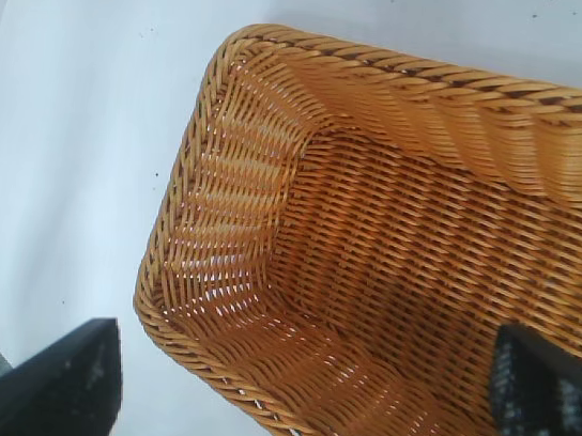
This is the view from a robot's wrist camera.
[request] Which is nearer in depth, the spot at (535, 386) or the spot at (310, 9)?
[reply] spot at (535, 386)
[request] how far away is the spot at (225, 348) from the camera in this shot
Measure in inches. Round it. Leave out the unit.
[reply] 12
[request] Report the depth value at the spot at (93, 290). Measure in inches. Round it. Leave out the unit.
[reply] 19
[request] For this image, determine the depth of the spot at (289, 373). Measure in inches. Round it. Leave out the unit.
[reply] 11
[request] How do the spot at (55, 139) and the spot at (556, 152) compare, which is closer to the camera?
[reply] spot at (556, 152)
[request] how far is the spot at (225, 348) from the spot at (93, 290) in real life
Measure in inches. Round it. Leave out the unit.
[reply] 9
